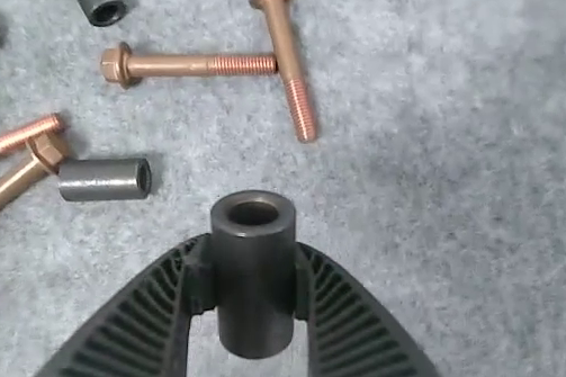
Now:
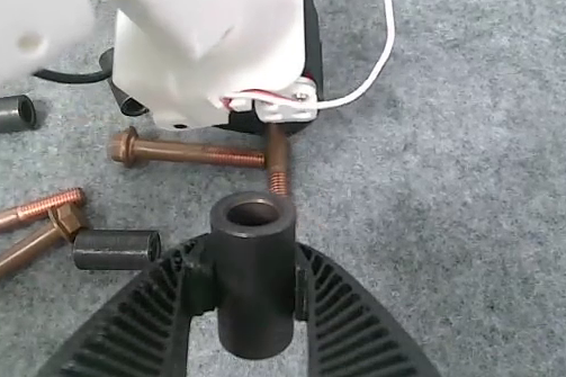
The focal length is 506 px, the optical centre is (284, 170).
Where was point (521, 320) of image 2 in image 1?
[528, 230]
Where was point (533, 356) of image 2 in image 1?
[538, 266]
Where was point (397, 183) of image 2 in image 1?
[401, 90]
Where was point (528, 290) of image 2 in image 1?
[537, 200]
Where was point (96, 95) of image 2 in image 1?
[59, 3]
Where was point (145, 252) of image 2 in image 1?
[134, 181]
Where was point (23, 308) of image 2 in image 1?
[17, 243]
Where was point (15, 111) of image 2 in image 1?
out of view
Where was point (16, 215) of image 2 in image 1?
out of view
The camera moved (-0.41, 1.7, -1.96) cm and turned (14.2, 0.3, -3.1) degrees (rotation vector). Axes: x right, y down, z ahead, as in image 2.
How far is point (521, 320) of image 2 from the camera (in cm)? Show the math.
Match in image 1: (528, 230)
Lens distortion: small
Corrected for the turn = (528, 230) rotated by (-14.2, -0.3, 3.1) degrees = (534, 378)
Parallax in y = 378 - 320 = 58 px
Pixels from centre = 378 - 170 = 208 px
Depth = (focal length · move down - pixels from centre · move ahead) / parallax = (506 · 1.7 - 208 · (-1.96)) / 58 = (860.2 - (-407.68)) / 58 = 1267.88 / 58 = 21.9 cm
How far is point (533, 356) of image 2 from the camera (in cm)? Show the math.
Match in image 1: (538, 266)
Lens distortion: small
Corrected for the turn = (538, 266) rotated by (-14.2, -0.3, 3.1) degrees = (547, 420)
Parallax in y = 420 - 356 = 64 px
Pixels from centre = 420 - 170 = 250 px
Depth = (focal length · move down - pixels from centre · move ahead) / parallax = (506 · 1.7 - 250 · (-1.96)) / 64 = (860.2 - (-490)) / 64 = 1350.2 / 64 = 21.1 cm
